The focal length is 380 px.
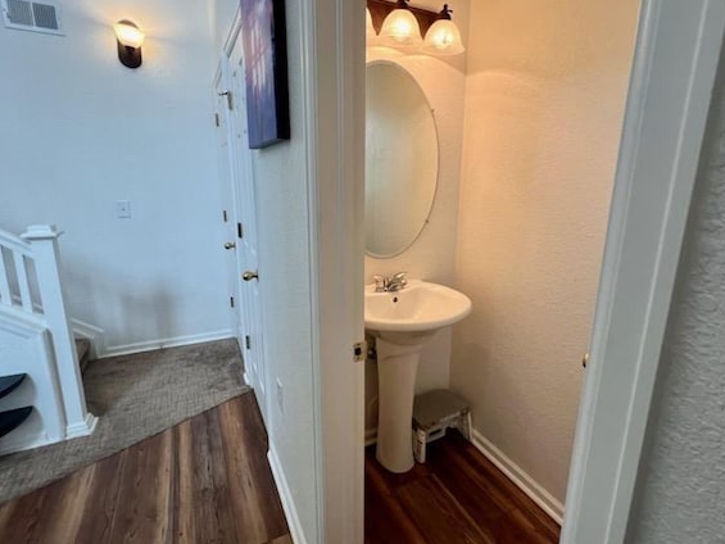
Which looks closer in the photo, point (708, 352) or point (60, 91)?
point (708, 352)

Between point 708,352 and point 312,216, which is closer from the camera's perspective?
point 708,352

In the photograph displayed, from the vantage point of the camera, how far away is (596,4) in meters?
1.18

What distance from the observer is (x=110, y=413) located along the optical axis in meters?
2.30

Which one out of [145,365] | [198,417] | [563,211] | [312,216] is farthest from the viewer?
[145,365]

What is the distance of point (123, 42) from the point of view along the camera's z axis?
2548mm

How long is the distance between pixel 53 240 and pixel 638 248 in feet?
7.69

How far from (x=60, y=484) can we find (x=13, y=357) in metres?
0.66

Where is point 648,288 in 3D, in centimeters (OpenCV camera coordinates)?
(23, 1, 30)

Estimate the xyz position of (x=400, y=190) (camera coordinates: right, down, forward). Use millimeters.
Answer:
(188, -391, 1801)

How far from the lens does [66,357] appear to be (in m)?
2.04

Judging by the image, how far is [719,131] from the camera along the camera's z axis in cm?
25

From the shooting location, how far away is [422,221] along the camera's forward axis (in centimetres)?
184

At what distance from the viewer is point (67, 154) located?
265cm

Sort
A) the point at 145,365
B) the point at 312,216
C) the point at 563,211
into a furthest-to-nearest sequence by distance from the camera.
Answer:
the point at 145,365
the point at 563,211
the point at 312,216

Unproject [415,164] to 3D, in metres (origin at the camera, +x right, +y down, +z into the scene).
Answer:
(0.25, -0.51, 1.78)

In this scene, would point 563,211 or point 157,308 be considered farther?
point 157,308

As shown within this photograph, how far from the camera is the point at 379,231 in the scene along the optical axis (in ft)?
5.86

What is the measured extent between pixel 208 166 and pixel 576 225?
2630 mm

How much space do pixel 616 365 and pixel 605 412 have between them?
5 centimetres

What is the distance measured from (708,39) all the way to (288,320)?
1197 mm

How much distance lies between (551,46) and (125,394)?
2.93 metres

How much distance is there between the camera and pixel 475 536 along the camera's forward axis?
1486mm
